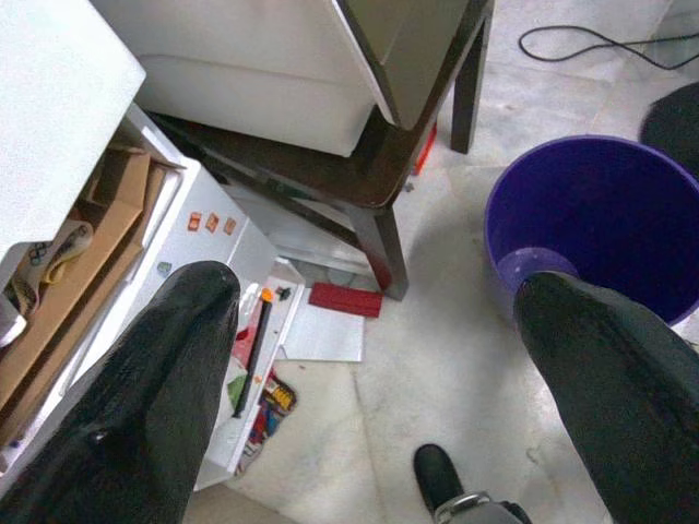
depth order the spot at pixel (618, 344) vs the red flat packet at (344, 297) - farther:
The red flat packet at (344, 297).
proximity winner the white sheet at (324, 333) vs the spot at pixel (271, 18):
The spot at pixel (271, 18).
camera distance difference the spot at pixel (642, 120) vs the spot at pixel (525, 313):
78.5 centimetres.
the spot at pixel (90, 304) camera range:
40.2 centimetres.
the spot at pixel (433, 201) z-depth:
89.6 centimetres.
distance between the red flat packet at (344, 297) and the white sheet at (324, 333):
7.7 centimetres.
the spot at pixel (395, 466) depth value:
75.4 centimetres.
